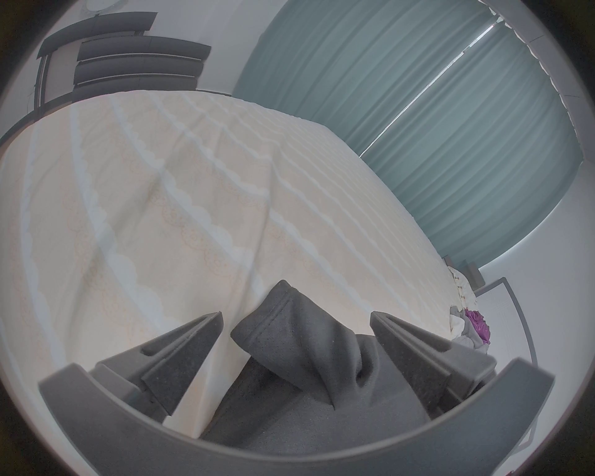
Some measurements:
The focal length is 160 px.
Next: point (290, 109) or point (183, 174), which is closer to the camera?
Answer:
Point (183, 174).
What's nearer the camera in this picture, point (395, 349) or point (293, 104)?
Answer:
Point (395, 349).
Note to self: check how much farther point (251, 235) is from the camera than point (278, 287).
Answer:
3.1 cm.
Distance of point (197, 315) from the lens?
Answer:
9.2 cm.
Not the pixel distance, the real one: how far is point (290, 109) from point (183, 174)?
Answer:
164.7 cm.
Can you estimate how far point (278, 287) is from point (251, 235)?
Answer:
5.9 cm.
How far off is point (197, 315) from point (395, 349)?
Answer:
12.0 cm.
